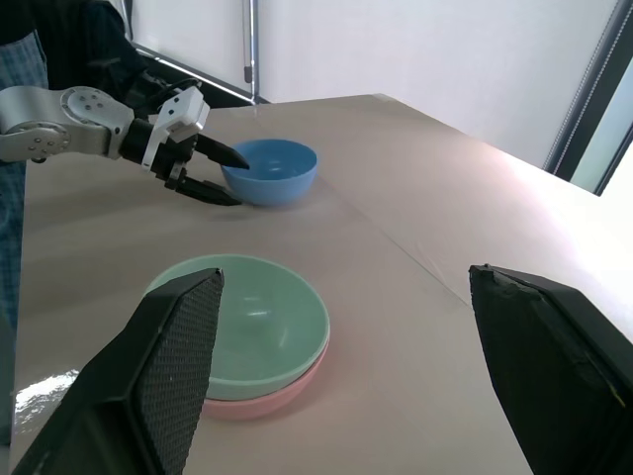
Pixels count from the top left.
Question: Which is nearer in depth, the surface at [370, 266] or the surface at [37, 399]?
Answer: the surface at [37, 399]

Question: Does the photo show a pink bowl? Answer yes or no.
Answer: yes

